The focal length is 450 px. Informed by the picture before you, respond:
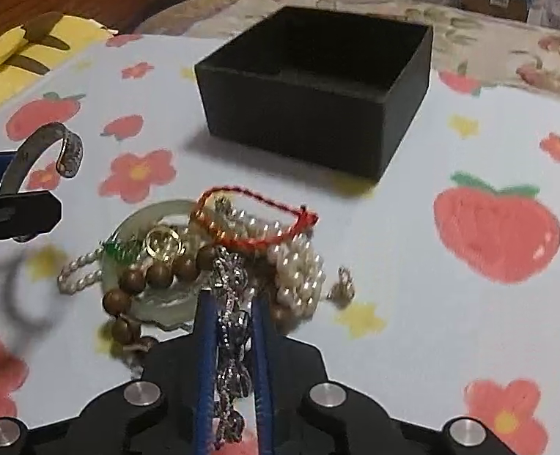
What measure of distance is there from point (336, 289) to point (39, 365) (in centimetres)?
15.0

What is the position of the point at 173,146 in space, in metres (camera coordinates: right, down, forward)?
(-0.076, -0.057, 0.312)

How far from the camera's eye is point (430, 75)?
357 mm

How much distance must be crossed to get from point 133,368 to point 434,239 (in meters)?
0.17

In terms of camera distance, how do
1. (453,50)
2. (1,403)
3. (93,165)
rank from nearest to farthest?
(1,403) < (93,165) < (453,50)

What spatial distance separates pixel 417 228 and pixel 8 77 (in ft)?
2.28

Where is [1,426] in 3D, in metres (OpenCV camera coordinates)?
(-0.048, 0.037, 0.064)

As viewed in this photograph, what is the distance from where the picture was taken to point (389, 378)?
0.18m

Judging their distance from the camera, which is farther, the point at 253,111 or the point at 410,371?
the point at 253,111

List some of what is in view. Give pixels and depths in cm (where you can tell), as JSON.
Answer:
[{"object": "silver hair comb", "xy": [233, 361]}, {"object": "bed", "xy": [493, 24], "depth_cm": 112.8}]

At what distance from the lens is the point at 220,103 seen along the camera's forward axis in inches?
11.32

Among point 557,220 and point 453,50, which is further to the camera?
point 453,50

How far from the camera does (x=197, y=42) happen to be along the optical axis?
1.472ft

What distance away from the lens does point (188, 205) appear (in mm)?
264

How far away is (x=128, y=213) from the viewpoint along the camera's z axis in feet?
0.87

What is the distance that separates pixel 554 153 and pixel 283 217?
0.20m

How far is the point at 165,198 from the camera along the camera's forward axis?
27.4cm

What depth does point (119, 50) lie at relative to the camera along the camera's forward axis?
1.507ft
